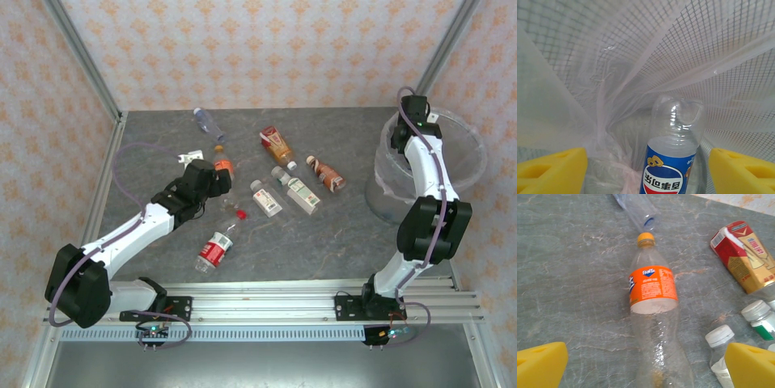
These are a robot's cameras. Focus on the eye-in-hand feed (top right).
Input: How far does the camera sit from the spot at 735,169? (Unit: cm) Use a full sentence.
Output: The z-distance from the camera to the spot at 735,169 is 6.8 cm.
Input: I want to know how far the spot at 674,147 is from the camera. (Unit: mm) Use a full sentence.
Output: The spot at 674,147 has a depth from the camera of 161 mm.
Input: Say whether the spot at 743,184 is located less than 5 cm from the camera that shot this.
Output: No.
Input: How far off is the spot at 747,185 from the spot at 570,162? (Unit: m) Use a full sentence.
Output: From the spot at 570,162 to the spot at 747,185 it is 0.077 m.
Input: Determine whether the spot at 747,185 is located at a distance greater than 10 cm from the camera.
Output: No.
